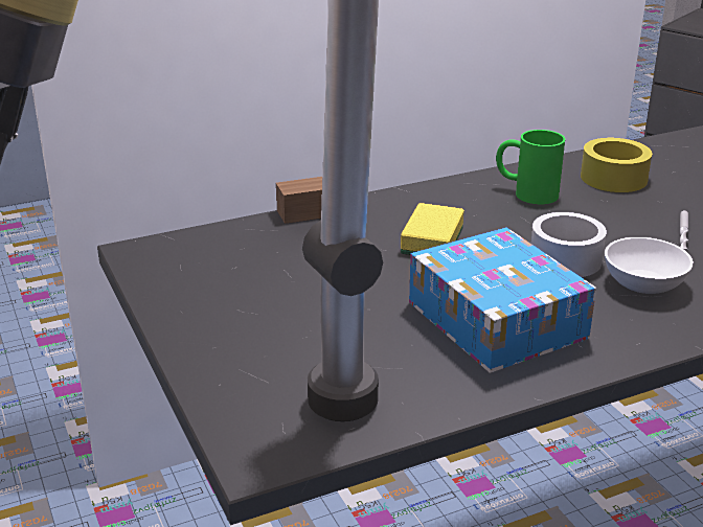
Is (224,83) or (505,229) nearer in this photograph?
(505,229)

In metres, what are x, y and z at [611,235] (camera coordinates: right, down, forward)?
(0.367, -0.039, 1.395)

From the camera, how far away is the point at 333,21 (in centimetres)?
85.2

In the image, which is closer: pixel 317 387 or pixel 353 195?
pixel 353 195

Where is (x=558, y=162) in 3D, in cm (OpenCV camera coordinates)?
(30.4, -14.9, 145.8)

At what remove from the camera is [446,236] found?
1.326m

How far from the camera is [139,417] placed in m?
1.960

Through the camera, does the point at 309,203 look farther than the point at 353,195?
Yes

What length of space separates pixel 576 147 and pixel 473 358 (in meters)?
1.115

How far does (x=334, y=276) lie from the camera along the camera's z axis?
94.0cm

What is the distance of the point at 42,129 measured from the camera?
1621 millimetres

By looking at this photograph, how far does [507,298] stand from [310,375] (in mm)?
242

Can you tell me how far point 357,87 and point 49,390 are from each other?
1.628 meters

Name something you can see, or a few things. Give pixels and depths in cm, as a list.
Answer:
- block [299,199]: 141.7 cm
- mug [536,165]: 145.5 cm
- sponge [431,228]: 134.7 cm
- box [501,298]: 111.0 cm

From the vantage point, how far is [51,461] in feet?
6.769

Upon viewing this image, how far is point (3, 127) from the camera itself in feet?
2.583

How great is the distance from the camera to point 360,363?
1023 mm

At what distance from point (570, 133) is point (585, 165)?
1.915ft
